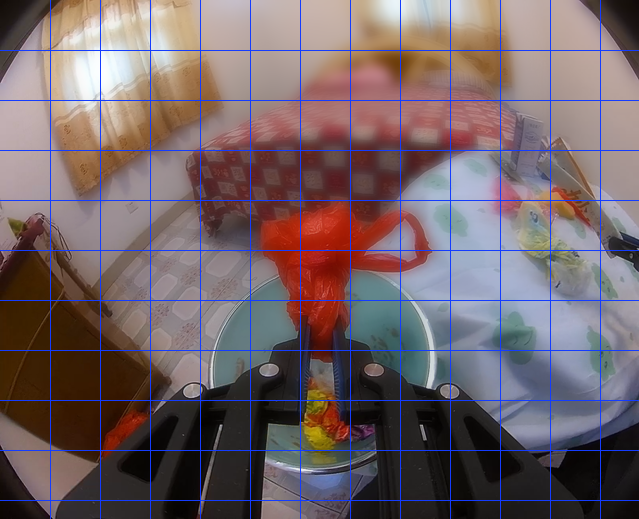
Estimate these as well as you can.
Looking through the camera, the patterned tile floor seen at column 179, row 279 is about 126.5 centimetres away.
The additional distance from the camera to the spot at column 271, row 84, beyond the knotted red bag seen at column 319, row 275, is 222.3 centimetres.
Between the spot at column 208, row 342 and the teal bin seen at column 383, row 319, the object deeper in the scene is the spot at column 208, row 342.
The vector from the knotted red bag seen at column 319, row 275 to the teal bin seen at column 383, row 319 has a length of 20.2 centimetres.
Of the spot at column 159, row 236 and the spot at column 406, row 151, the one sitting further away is the spot at column 159, row 236.
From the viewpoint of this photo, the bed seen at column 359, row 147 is 69.2 centimetres away.
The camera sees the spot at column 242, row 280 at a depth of 116.6 centimetres.
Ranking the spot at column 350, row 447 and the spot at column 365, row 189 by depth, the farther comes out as the spot at column 365, row 189.
